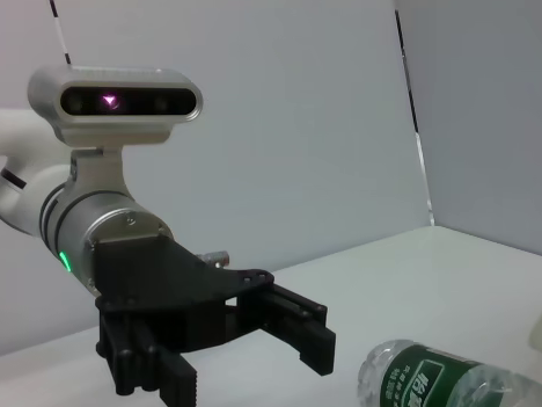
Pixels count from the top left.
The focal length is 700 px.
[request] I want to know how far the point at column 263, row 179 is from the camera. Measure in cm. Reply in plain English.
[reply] It's roughly 88.7 cm from the lens.
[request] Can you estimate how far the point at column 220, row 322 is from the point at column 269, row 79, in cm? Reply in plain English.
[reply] Best guess: 56.8 cm.
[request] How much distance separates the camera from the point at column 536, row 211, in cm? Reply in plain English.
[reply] It's about 73.1 cm away.
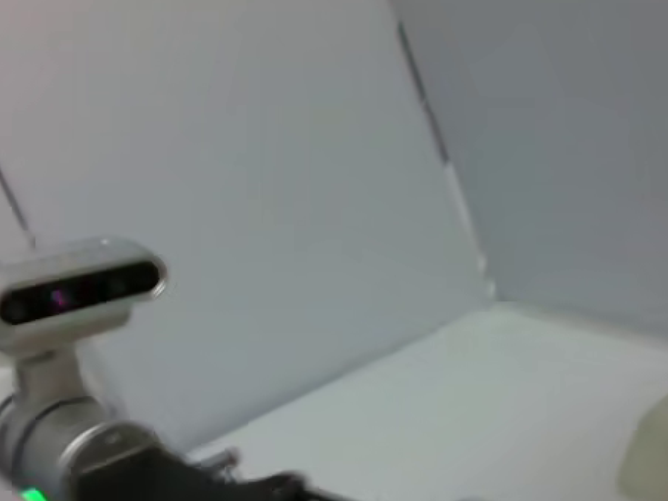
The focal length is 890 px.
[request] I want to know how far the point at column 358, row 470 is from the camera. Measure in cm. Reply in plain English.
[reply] It's roughly 69.2 cm from the lens.
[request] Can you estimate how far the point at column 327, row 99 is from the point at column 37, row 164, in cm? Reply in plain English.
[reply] Best guess: 27.7 cm.
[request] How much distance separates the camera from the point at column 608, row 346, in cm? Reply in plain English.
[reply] It's about 73.7 cm away.
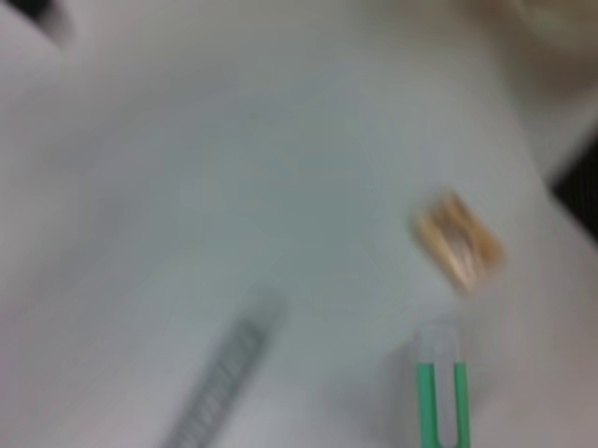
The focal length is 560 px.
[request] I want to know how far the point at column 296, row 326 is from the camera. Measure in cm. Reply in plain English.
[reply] It's roughly 24.0 cm from the lens.
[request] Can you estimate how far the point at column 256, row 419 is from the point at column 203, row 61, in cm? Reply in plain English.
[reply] Best guess: 16.9 cm.
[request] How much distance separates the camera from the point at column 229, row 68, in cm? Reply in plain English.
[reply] It's about 27.6 cm away.
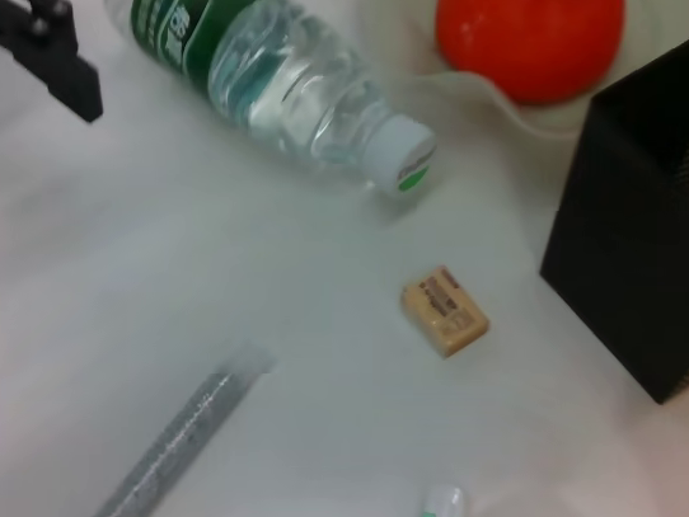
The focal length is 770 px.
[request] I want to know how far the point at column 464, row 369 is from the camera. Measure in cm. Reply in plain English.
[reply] It's roughly 30.8 cm from the lens.
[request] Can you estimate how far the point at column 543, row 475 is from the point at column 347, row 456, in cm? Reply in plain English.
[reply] Best guess: 7.3 cm.
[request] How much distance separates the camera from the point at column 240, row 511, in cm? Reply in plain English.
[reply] It's about 28.6 cm away.
